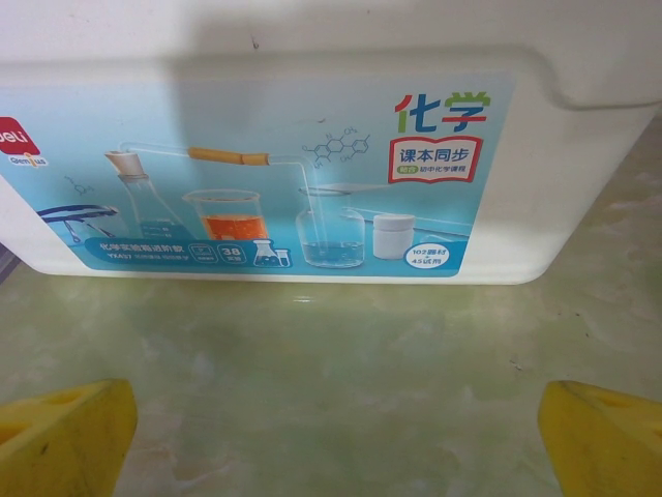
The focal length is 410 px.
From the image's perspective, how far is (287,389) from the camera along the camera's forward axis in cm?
17.3

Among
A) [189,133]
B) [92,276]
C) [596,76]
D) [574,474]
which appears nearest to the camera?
[574,474]

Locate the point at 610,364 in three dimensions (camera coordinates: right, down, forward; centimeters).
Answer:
(11.9, 5.0, 17.1)

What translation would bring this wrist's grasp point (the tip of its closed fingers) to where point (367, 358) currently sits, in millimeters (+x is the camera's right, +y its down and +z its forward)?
(15, 19, 85)

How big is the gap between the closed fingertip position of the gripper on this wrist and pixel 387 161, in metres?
0.074

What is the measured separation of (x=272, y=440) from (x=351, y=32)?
0.145 metres

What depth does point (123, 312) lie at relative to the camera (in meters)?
0.205

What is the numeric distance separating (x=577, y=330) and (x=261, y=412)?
144mm

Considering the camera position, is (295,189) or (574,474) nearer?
(574,474)

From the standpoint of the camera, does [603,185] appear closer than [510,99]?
No

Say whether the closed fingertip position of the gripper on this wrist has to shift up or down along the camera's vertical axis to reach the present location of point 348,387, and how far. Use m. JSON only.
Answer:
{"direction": "down", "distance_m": 0.029}

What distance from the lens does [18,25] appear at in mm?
107

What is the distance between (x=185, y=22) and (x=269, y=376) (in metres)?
0.136

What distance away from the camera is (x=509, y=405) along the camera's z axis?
0.162 metres

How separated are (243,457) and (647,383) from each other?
16.5 cm

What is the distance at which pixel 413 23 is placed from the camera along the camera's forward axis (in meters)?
0.100

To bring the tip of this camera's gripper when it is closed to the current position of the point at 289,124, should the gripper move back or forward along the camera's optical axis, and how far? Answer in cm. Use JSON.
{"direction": "forward", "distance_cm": 3.2}

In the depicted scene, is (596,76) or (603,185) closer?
(596,76)

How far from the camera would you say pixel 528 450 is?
0.151 meters

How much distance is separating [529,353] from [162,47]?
7.06 inches

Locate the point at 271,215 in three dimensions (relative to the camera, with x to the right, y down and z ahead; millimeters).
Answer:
(-24, -13, 162)

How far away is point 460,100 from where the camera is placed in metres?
0.116

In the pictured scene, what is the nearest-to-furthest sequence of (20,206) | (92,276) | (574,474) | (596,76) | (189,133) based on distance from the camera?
(574,474) → (596,76) → (189,133) → (20,206) → (92,276)

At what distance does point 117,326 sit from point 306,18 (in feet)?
0.558

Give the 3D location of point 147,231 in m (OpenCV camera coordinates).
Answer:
(-0.080, -0.007, 0.175)

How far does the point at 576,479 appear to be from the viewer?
0.081 metres

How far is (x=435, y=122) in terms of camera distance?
0.123 meters
